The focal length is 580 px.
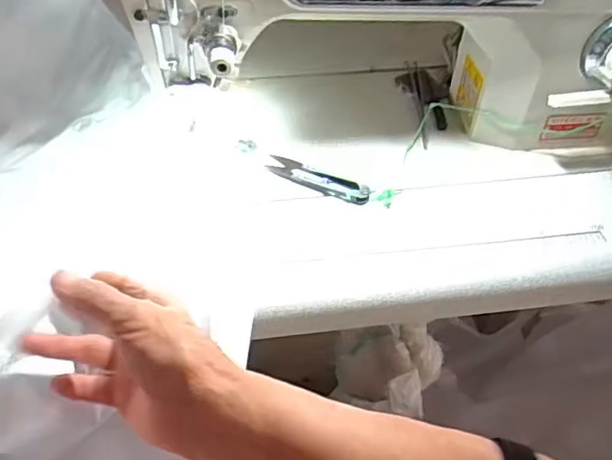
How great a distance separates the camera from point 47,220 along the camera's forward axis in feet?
1.41

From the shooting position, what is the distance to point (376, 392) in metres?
0.60

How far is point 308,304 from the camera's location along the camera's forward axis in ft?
1.39

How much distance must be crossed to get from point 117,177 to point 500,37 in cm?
31.6

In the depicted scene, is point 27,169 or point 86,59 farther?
point 86,59

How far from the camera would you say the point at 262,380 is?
30.0cm

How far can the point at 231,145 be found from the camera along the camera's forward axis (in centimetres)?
51.6

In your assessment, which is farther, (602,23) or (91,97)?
(91,97)

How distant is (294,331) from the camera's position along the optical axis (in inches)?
16.57

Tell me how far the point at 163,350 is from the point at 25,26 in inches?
16.65

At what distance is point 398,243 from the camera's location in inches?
17.76

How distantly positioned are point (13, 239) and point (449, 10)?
1.149 ft

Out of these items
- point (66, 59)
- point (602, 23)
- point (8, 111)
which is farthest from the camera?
point (66, 59)

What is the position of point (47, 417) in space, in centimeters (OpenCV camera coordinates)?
(-16.3, 11.8, 36.6)

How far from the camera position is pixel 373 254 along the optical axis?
0.45 m

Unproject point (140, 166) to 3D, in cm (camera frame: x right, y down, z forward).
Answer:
(-13.7, -5.3, 48.2)

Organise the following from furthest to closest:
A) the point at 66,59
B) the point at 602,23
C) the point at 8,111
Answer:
the point at 66,59
the point at 8,111
the point at 602,23

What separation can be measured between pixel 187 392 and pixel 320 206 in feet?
0.72

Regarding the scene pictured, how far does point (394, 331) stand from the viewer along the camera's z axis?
0.58 m

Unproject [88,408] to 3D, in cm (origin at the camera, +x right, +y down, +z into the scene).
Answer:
(-13.9, 11.4, 37.2)

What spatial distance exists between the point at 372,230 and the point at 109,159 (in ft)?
0.72

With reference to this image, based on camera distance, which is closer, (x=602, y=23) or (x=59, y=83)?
(x=602, y=23)

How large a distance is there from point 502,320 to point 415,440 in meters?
0.74
